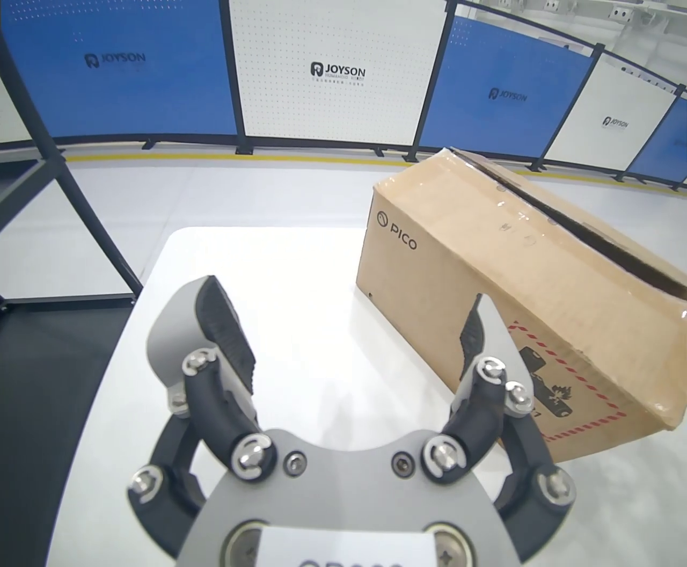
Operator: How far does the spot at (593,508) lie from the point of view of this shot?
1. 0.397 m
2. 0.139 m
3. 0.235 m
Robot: 3
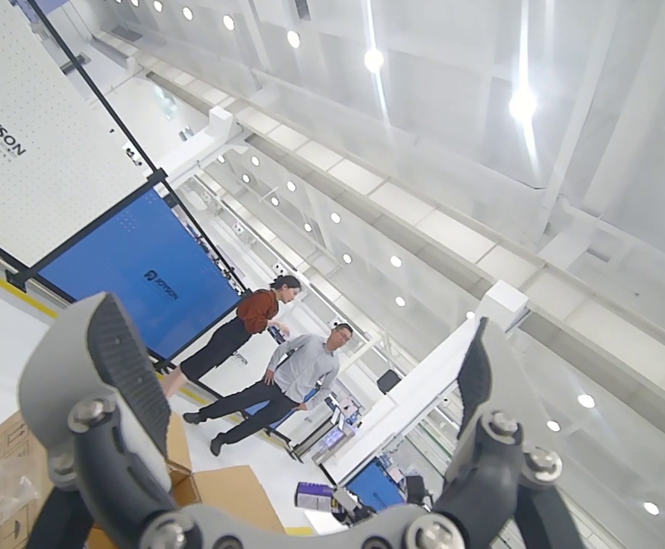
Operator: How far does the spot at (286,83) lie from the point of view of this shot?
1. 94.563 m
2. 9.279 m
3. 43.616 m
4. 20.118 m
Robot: 2
